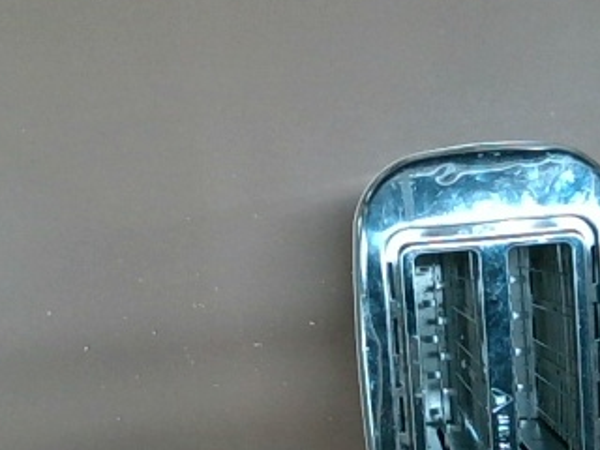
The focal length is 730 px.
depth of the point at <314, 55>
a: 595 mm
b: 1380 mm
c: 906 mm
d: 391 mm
a: 595 mm
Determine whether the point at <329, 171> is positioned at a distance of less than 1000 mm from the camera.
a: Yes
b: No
a: Yes
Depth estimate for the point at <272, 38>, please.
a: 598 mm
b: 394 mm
a: 598 mm
